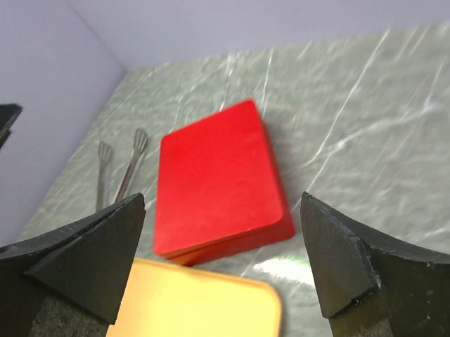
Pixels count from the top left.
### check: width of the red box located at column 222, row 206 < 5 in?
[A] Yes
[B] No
B

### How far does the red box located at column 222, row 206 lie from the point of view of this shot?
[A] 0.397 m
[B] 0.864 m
A

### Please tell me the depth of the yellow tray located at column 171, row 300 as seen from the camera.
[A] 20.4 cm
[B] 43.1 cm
B

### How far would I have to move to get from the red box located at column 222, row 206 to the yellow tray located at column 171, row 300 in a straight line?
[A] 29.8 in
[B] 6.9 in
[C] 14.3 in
B

